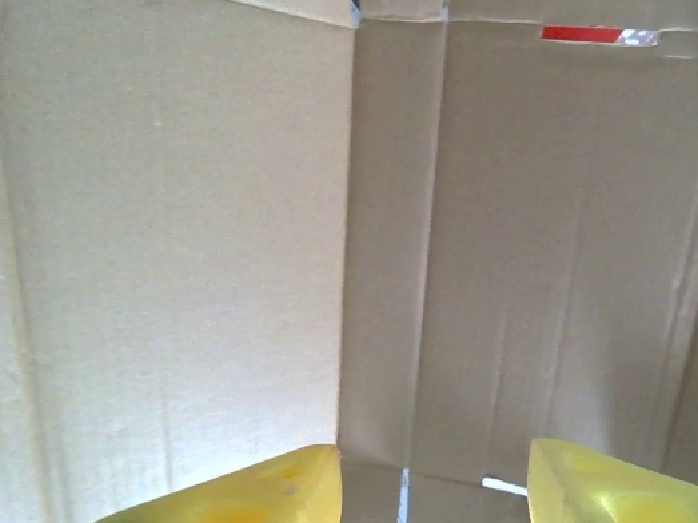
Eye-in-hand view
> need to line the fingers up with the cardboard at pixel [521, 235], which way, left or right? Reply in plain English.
Right, as far as I can tell.
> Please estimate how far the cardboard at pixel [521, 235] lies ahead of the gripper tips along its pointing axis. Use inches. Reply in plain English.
Looks like 8.2 inches.
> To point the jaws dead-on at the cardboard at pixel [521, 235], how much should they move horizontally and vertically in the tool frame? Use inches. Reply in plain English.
It's 2.0 inches to the right and 1.4 inches down in the gripper's frame.
